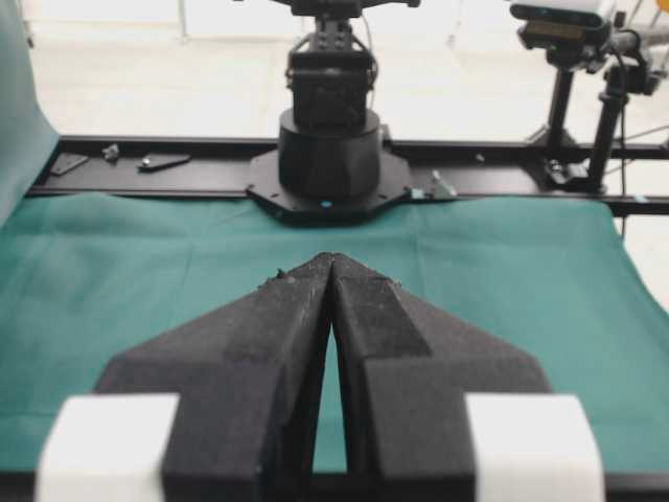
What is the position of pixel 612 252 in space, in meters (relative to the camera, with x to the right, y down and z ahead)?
(0.277, 0.006, 0.635)

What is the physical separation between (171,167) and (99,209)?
4.80 inches

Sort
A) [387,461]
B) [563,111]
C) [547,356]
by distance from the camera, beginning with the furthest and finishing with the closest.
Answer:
[563,111]
[547,356]
[387,461]

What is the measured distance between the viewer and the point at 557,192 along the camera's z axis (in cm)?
74.5

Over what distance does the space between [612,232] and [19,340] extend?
54.8cm

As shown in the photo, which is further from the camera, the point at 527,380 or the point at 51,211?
the point at 51,211

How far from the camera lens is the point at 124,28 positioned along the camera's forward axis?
3.268 meters

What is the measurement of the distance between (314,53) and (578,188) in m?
0.354

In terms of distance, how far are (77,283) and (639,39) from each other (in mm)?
654

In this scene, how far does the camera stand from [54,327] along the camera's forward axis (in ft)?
1.663

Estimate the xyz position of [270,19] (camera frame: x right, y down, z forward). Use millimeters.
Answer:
(-252, -1096, 3204)

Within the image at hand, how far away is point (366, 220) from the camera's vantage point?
2.171 feet

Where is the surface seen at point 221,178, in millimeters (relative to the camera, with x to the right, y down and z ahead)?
(-111, -75, 726)

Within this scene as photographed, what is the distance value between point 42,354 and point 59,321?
37mm

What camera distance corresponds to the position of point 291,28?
3.279 metres

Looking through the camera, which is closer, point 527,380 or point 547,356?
point 527,380

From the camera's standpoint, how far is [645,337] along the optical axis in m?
0.545

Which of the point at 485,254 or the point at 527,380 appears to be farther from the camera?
the point at 485,254

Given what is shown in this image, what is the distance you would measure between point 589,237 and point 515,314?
6.26 inches

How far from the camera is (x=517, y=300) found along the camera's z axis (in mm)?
567

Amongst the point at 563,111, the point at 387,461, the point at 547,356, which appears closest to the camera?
the point at 387,461

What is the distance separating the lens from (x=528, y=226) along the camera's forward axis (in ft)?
2.175

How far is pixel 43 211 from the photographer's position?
2.104 feet
